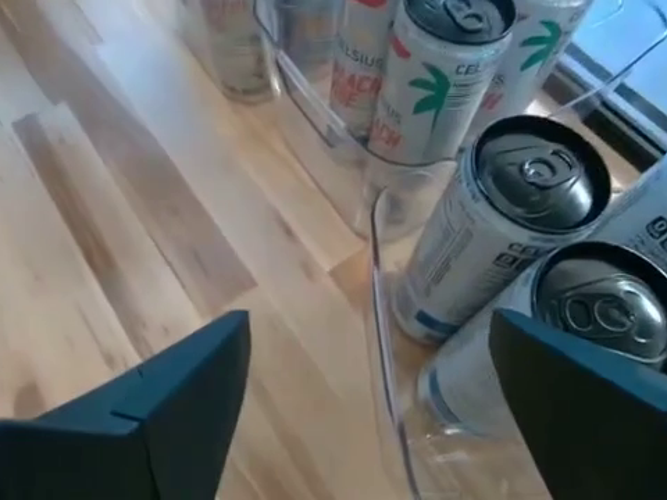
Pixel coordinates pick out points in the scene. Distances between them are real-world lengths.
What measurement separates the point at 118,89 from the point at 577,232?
36.7cm

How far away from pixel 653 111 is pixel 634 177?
0.229 ft

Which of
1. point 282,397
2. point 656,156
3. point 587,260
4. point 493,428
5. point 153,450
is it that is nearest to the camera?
point 153,450

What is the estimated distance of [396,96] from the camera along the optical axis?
0.828 ft

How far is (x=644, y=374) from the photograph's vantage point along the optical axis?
0.232 feet

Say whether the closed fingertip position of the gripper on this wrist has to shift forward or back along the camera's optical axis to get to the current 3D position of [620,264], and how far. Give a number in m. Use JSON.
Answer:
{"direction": "forward", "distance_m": 0.056}

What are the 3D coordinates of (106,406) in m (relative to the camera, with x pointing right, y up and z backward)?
(-0.031, -0.022, -0.062)

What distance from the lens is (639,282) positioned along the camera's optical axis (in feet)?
0.532

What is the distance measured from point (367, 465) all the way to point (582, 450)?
0.216m

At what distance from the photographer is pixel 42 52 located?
0.391 metres

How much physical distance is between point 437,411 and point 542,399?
0.637 ft

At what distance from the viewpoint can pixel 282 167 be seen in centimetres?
35.7

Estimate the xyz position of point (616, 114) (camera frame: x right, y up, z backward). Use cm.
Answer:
(24.8, 11.9, -39.2)

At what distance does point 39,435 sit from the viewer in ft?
0.134

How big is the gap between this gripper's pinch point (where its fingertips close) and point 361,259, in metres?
0.218

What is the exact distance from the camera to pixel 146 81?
0.386 meters

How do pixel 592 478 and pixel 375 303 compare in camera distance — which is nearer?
pixel 592 478

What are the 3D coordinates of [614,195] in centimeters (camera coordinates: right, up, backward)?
(23.3, 4.5, -37.0)

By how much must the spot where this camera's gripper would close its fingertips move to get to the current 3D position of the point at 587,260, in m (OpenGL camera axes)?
(0.084, 0.015, -0.058)

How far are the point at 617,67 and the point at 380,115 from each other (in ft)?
1.006

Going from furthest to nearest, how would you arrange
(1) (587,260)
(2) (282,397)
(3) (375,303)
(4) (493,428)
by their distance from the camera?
(3) (375,303), (2) (282,397), (4) (493,428), (1) (587,260)

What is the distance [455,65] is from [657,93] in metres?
0.330

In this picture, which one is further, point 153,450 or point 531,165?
point 531,165

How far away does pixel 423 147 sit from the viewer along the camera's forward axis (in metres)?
0.266

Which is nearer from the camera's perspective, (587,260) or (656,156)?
(587,260)

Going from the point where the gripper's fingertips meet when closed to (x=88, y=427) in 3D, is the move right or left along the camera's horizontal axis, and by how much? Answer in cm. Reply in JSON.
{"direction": "left", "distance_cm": 4.1}

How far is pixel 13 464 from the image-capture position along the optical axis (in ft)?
0.125
